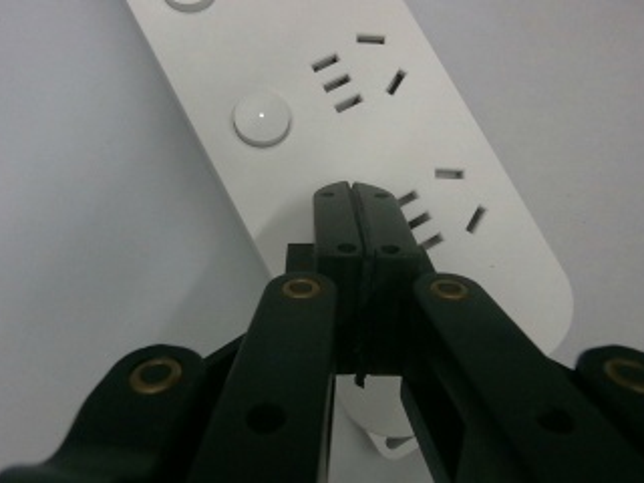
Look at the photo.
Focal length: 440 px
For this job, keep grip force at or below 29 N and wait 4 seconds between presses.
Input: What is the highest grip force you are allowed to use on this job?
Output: 29 N
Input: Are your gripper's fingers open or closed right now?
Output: Your gripper's fingers are closed together.
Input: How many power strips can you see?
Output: Just one.
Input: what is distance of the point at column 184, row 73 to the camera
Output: Looks like 11.2 cm.
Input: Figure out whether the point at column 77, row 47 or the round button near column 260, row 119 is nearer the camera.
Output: Should be the round button near column 260, row 119.
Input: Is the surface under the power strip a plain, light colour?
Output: Yes, it is a plain pale grey surface.
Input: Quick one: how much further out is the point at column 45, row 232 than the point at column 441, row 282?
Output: Depth difference is 5.7 cm.
